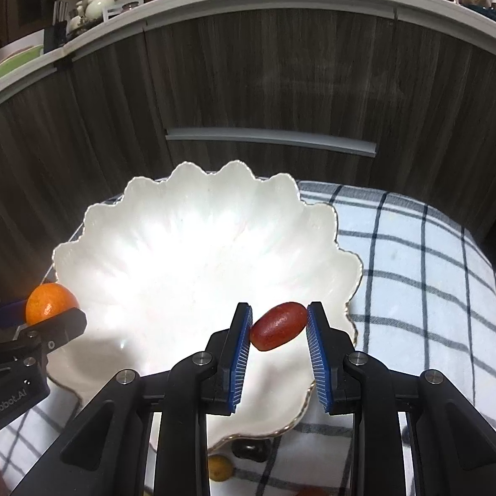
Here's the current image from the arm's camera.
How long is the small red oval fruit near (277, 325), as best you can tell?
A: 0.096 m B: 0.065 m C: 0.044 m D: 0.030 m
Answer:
D
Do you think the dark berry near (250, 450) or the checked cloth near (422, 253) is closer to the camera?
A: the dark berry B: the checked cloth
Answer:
A
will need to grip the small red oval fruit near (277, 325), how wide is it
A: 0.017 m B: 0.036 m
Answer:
A
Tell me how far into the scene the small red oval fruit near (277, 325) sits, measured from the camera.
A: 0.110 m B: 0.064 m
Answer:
A
